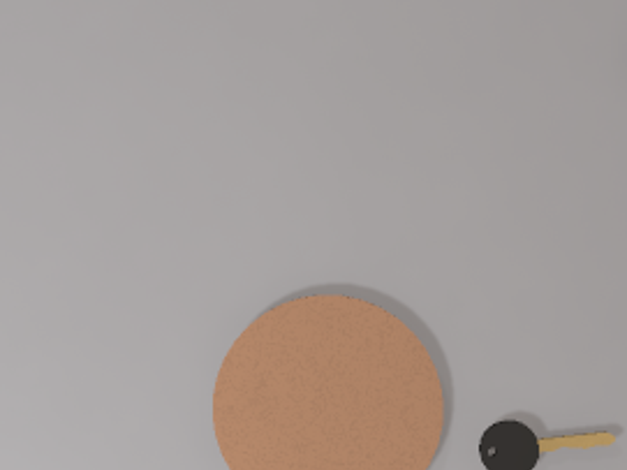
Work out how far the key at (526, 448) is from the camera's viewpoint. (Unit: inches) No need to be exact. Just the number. 15
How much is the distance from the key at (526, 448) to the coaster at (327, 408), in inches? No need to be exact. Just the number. 3
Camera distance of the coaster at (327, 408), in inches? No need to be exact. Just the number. 15
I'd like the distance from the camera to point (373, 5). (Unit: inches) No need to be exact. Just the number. 16
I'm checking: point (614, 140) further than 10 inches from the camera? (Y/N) Y
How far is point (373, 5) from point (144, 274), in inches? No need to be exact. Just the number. 6
